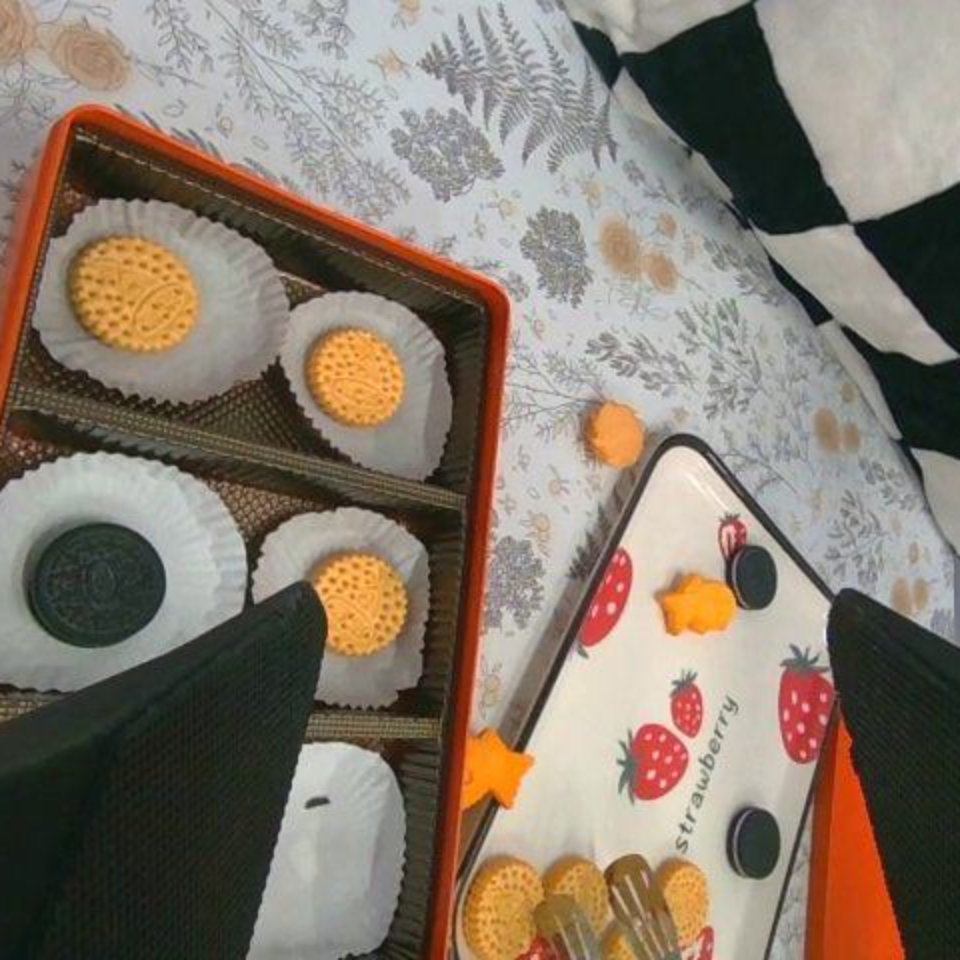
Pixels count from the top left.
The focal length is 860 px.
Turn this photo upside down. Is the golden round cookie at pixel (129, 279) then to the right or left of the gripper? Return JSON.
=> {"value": "right"}
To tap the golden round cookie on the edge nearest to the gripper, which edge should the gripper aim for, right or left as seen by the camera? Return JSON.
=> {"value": "right"}
